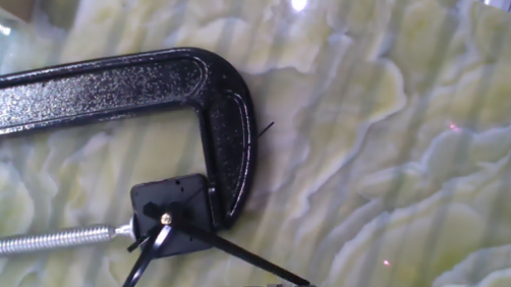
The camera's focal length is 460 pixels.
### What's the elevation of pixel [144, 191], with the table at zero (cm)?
2.4cm

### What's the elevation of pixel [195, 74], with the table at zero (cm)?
1.5cm

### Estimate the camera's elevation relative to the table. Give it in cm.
34.6cm

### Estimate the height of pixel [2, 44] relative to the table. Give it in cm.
0.0cm

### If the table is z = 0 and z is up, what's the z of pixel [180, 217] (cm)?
2.9cm

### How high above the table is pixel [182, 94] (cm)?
1.5cm

